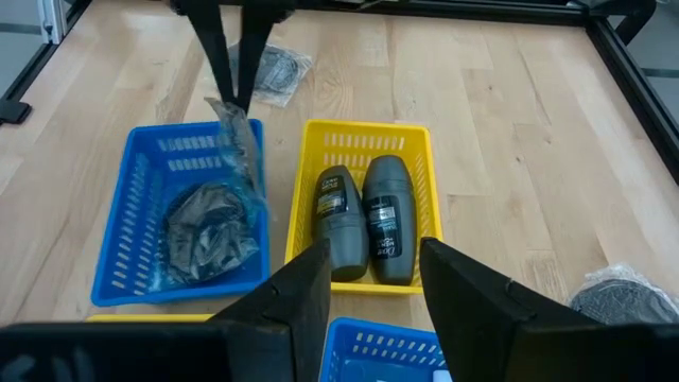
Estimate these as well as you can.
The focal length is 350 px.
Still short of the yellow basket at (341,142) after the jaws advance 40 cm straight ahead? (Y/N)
N

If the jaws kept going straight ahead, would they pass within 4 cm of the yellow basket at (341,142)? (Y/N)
Y

